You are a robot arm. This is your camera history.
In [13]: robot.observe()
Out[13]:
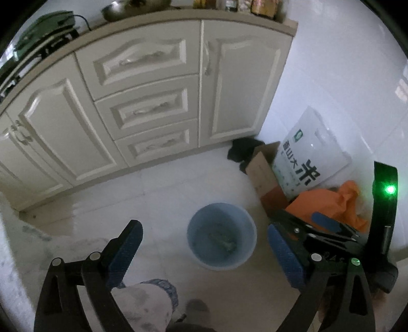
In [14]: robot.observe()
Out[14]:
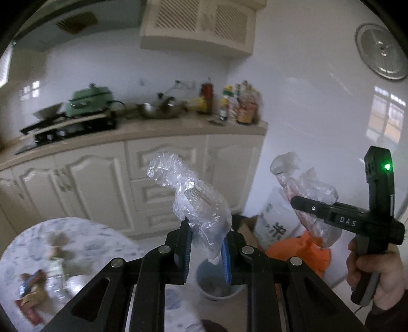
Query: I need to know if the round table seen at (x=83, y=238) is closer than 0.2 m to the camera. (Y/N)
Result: N.
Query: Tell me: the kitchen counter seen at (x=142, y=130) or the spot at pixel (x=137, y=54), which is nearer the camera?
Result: kitchen counter seen at (x=142, y=130)
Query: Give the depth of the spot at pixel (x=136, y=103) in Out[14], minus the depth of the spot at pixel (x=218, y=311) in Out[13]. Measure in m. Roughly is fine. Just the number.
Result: 0.68
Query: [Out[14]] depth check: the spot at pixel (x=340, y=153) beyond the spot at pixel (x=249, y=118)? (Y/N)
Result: N.
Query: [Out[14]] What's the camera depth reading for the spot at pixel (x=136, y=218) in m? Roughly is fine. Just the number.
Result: 0.92
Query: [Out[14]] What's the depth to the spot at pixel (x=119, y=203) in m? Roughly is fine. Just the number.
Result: 0.83
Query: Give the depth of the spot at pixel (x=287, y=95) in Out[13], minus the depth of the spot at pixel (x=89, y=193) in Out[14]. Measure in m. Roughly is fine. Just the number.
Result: -0.21
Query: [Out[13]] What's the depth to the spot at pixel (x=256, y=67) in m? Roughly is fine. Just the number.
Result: 0.44
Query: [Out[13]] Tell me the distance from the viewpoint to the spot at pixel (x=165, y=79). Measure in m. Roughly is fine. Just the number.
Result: 0.39
